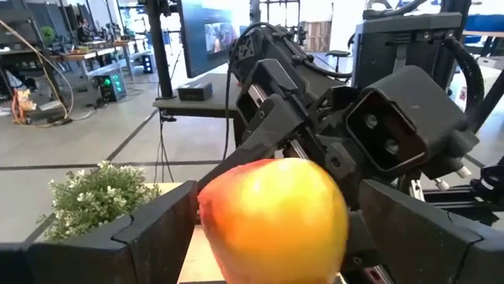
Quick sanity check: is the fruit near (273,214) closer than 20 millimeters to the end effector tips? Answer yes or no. No.
